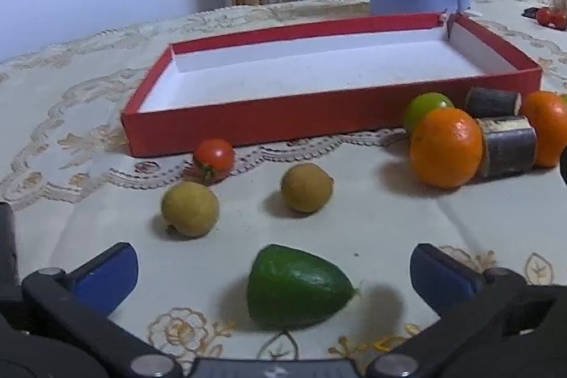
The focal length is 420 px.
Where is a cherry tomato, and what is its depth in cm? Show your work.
Position in the image: (214, 158)
Endpoints: (206, 140), (224, 178)
Size in pixels = sqrt((224 - 206)**2 + (178 - 140)**2) = 42 px
True size ~ 2.5 cm
Depth = focal length * true size / size in pixels = 420 * 2.5 / 42 = 25.0 cm
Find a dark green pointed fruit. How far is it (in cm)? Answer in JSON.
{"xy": [298, 288], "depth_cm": 14.0}
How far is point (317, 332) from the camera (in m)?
0.148
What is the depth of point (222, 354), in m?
0.144
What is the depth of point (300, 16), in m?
0.629
